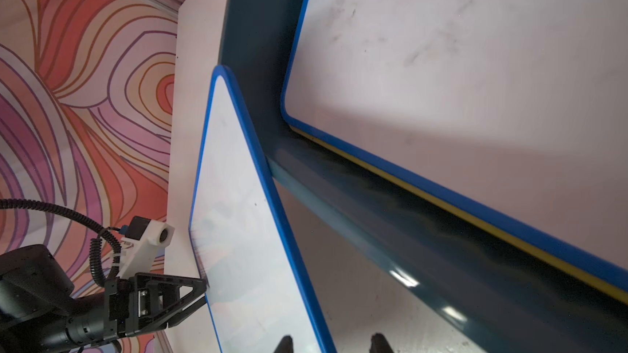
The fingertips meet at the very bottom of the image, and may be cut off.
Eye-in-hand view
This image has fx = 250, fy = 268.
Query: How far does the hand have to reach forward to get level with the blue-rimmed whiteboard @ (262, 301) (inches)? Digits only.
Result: 2.3
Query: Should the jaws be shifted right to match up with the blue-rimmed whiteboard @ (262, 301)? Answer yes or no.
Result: no
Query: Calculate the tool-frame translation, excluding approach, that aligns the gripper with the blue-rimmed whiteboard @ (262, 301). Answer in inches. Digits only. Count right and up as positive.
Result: [-2.0, -1.5]
